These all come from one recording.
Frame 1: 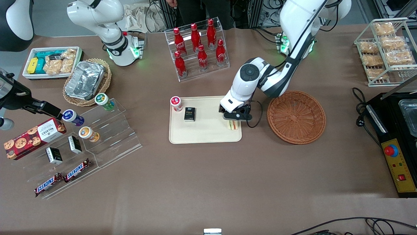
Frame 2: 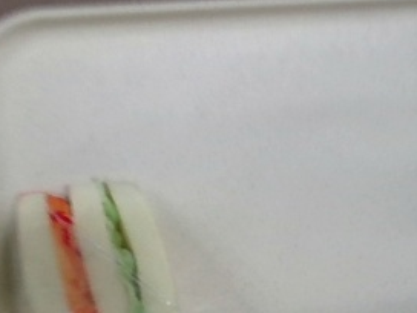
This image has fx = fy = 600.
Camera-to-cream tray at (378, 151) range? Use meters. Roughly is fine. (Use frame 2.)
0.26
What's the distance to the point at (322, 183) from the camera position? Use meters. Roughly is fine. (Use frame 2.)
0.25
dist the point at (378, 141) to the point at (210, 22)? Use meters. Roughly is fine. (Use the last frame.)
0.09
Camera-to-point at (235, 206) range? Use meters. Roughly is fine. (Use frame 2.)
0.25
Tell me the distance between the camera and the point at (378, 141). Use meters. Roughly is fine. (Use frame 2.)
0.26
